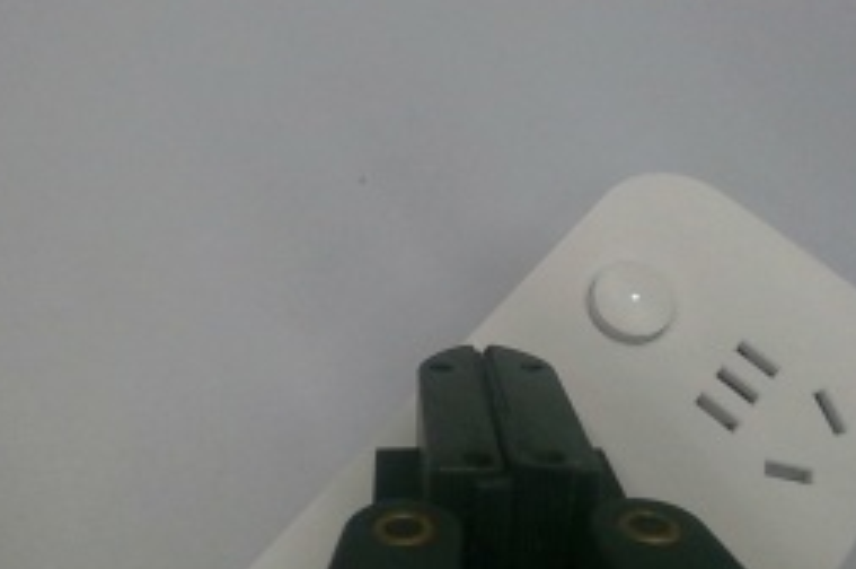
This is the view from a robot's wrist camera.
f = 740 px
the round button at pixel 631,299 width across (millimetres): 14
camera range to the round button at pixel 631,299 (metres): 0.13
